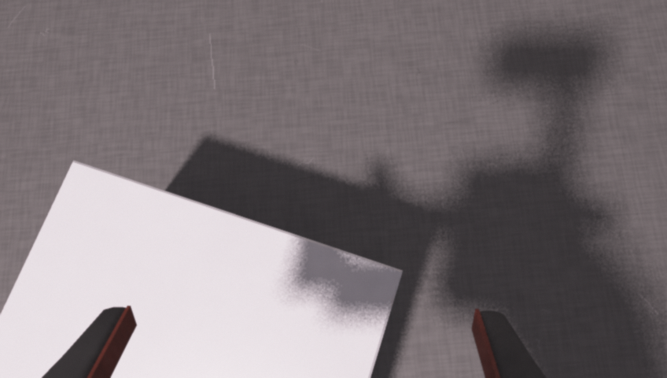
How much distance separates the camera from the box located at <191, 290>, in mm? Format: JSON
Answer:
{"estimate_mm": 164}
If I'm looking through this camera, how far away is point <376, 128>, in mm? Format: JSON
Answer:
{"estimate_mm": 255}
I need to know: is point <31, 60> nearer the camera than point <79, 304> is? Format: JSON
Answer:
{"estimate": false}
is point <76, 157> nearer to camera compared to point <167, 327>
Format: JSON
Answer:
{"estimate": false}
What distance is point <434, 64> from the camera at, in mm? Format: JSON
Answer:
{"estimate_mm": 262}
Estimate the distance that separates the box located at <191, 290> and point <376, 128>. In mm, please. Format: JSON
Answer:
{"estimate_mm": 134}
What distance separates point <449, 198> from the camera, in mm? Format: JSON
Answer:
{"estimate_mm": 244}
